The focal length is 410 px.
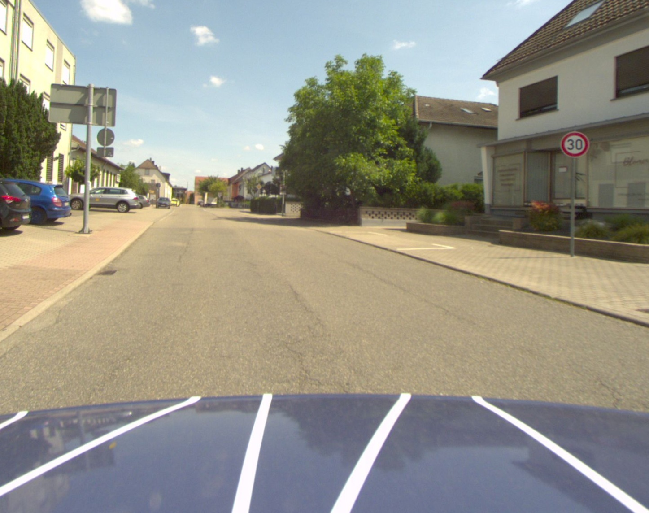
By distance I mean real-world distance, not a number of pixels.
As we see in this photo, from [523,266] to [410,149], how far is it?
15.3 meters

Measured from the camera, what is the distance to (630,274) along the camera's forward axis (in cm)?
906

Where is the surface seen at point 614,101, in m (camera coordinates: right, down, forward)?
(9.82, -5.41, 14.89)

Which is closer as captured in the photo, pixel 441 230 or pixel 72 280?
pixel 72 280

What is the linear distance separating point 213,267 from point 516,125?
1596cm

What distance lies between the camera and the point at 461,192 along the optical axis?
2395 centimetres

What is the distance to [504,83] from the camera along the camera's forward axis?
759 inches

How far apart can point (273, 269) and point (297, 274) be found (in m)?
0.79

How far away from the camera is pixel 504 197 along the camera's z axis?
19.0 metres

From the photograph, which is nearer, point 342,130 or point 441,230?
point 441,230

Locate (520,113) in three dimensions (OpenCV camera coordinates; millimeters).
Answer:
(8517, -6431, 18702)

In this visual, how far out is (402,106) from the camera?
2539 cm

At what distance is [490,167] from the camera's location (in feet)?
63.6

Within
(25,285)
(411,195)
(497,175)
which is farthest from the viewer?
(411,195)

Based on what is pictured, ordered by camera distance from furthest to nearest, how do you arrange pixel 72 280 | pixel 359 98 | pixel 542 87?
pixel 359 98, pixel 542 87, pixel 72 280

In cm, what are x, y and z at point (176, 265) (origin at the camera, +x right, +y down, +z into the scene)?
(-342, 20, 912)

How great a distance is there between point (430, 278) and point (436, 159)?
1799 cm

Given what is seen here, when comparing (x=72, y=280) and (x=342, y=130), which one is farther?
(x=342, y=130)

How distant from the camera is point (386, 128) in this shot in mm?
21793

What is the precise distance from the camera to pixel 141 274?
811 cm

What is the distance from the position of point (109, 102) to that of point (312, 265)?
8.70 metres

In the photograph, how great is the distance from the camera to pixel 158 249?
11126 millimetres

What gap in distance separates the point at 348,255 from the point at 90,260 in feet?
21.2
